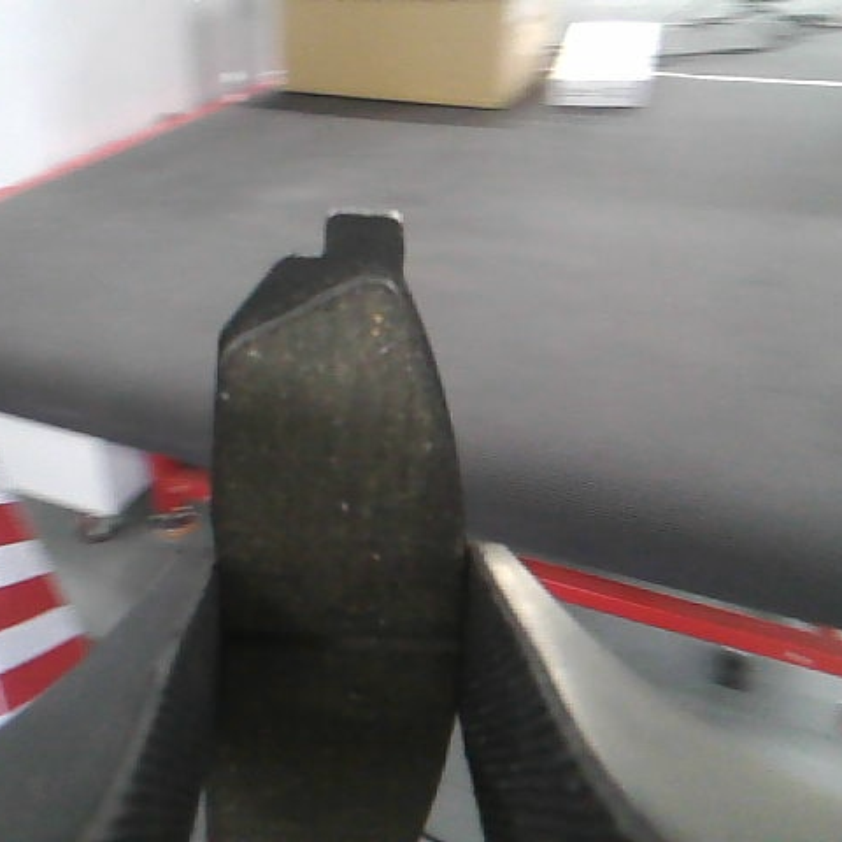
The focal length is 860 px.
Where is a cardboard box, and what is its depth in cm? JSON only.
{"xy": [404, 49], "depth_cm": 151.1}
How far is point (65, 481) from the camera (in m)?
1.783
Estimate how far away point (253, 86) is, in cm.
174.3
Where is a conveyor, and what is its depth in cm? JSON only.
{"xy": [658, 299], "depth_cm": 83.2}
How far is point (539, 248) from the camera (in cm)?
95.5
